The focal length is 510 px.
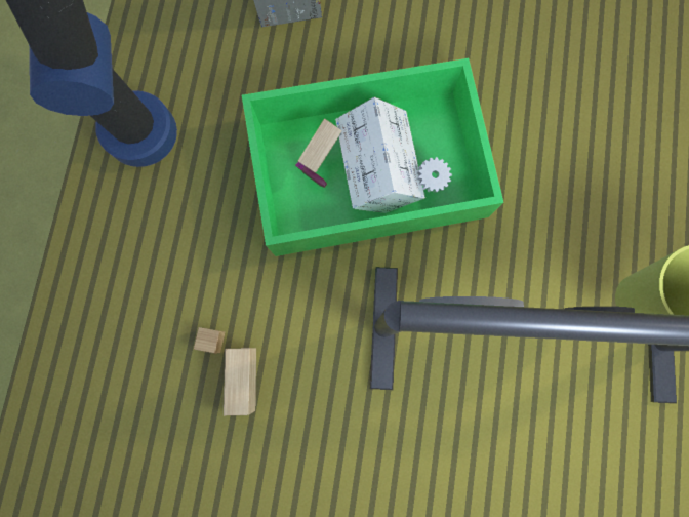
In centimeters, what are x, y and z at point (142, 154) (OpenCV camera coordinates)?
(-26.9, -13.9, 69.7)

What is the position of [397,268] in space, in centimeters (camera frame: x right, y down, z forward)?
(7.1, 1.3, 68.7)

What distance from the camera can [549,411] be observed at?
66.1cm

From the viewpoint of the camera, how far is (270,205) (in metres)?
0.670

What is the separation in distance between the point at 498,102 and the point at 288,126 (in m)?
0.306

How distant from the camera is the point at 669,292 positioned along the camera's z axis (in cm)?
57.1

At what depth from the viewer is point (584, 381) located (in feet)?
2.187

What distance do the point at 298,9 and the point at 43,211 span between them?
3.587ft

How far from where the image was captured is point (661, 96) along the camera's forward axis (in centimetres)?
73.3

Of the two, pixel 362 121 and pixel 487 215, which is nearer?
pixel 362 121

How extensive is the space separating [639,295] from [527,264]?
18.8 cm

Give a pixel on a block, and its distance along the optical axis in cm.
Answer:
[320,146], 65.9 cm

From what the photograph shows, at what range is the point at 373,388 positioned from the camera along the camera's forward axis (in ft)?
2.167

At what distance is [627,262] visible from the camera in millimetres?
692

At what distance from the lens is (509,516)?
640 mm

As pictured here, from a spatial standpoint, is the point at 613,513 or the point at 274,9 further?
the point at 274,9

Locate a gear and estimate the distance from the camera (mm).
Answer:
(440,172), 655 mm

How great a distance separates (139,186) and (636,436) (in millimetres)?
746
